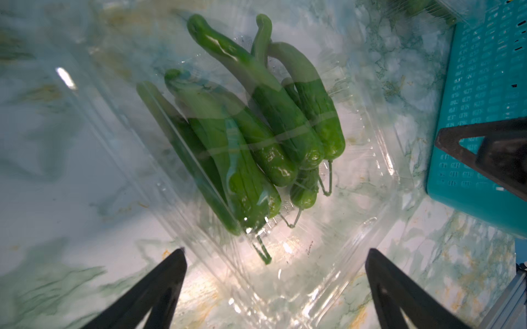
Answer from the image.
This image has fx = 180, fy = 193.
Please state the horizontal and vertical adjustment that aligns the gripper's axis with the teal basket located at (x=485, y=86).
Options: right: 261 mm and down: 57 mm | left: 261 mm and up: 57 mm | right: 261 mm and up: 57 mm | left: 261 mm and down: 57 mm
right: 261 mm and up: 57 mm
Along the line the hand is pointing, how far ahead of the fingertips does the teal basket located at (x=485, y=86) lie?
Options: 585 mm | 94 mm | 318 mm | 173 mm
173 mm
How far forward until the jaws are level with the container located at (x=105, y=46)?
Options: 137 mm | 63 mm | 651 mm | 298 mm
63 mm
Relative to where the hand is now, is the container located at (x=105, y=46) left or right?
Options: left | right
left
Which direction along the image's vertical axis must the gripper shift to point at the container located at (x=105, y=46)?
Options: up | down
up
